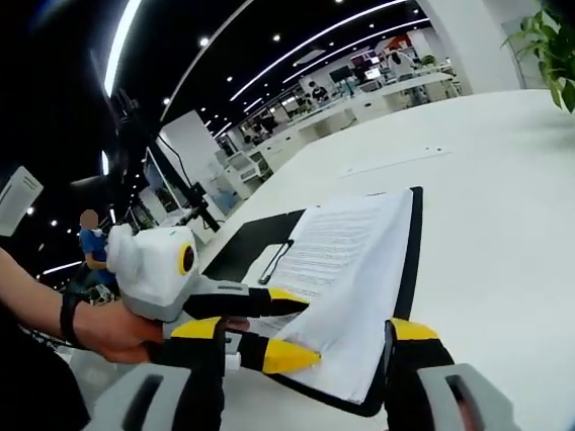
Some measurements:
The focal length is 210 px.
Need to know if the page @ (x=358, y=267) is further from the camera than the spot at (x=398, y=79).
No
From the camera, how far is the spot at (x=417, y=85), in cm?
157.0 centimeters
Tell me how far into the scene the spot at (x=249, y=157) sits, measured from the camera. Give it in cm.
330.8 centimeters
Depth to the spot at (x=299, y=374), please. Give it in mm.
155 millimeters
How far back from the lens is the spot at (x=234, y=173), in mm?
3588 millimeters
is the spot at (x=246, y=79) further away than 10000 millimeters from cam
No
